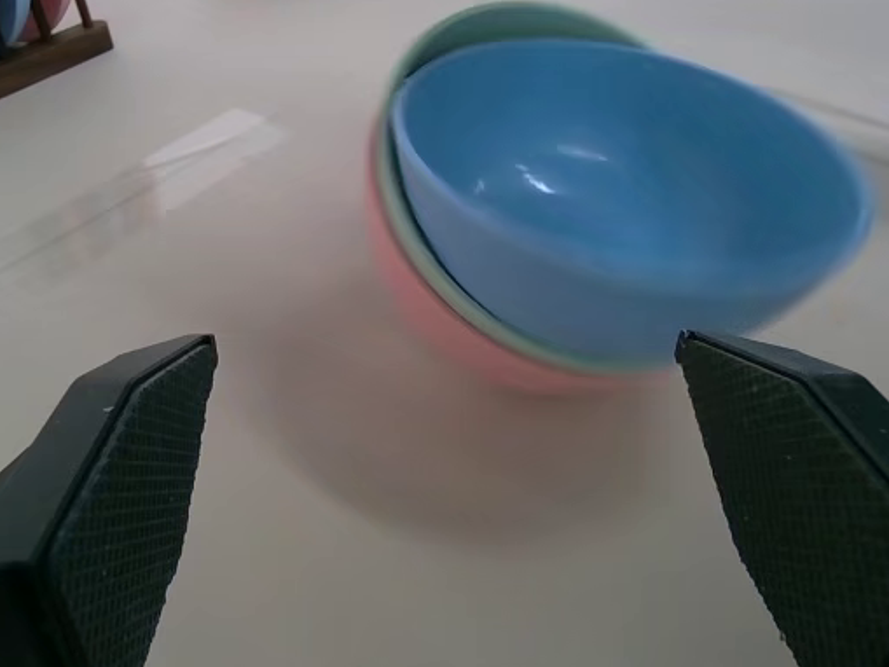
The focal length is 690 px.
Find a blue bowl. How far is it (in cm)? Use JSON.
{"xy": [617, 196], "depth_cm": 26.2}
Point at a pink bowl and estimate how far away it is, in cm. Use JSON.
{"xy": [472, 350], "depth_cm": 20.6}
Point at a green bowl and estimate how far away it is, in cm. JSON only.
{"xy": [496, 21], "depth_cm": 25.7}
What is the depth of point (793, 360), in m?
0.080
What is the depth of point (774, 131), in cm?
22.5
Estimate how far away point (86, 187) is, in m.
0.392
